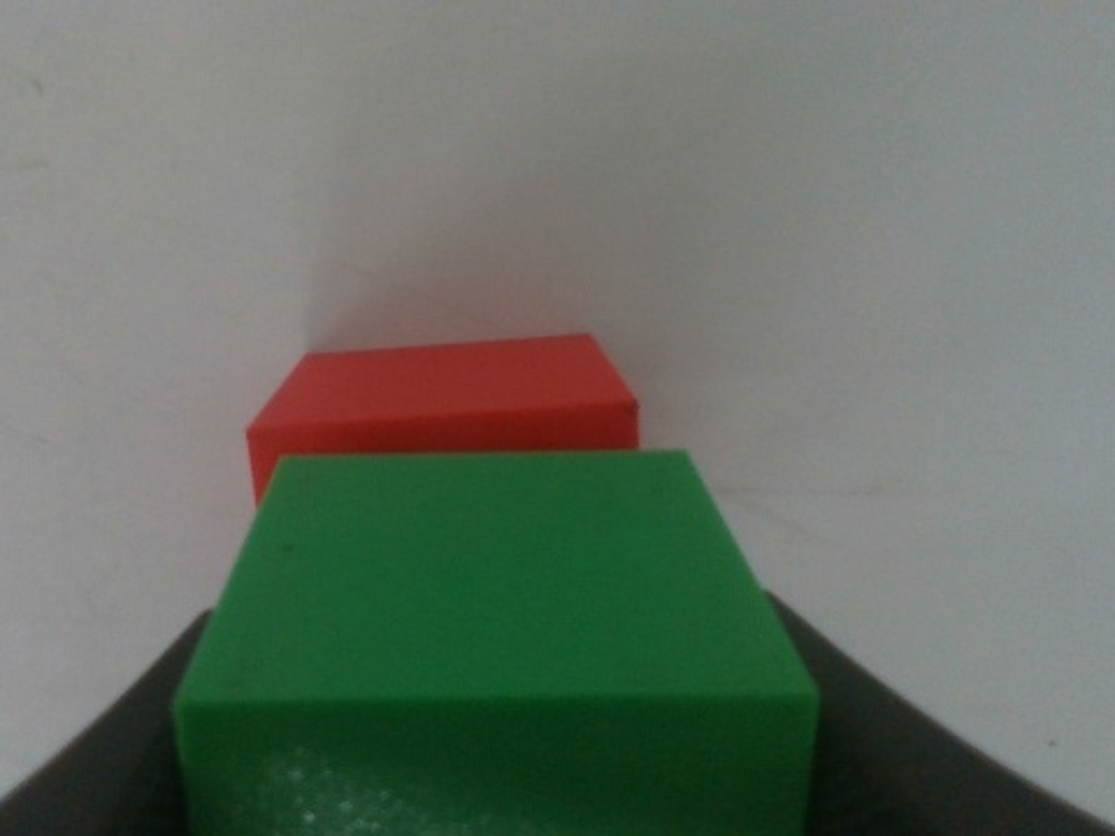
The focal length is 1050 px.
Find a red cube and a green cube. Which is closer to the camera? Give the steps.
Red cube: at (447, 407), depth ≈ 14.5 cm
Green cube: at (495, 625), depth ≈ 9.9 cm
Comparison: 9.9 < 14.5
Closer to the camera: green cube
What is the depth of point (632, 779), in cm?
9.1
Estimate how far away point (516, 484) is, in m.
0.132
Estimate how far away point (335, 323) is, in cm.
18.0
